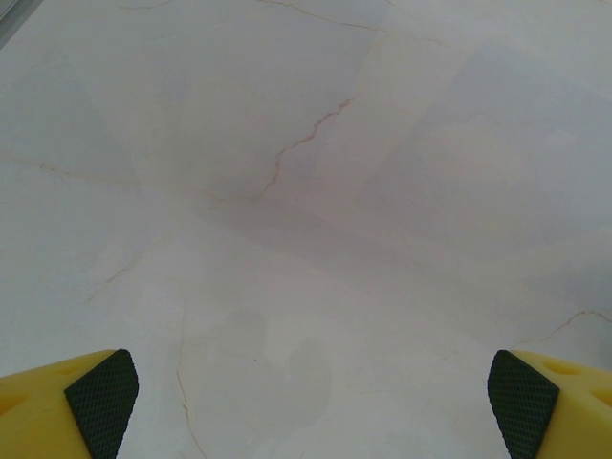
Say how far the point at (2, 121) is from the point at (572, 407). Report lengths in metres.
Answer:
about 0.283 m
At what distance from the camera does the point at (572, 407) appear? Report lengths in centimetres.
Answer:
about 6.6 cm
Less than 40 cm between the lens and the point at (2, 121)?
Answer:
yes
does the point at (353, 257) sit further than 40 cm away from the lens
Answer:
no
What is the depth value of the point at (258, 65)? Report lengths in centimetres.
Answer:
about 25.2 cm
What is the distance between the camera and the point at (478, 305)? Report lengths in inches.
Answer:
about 9.2 in
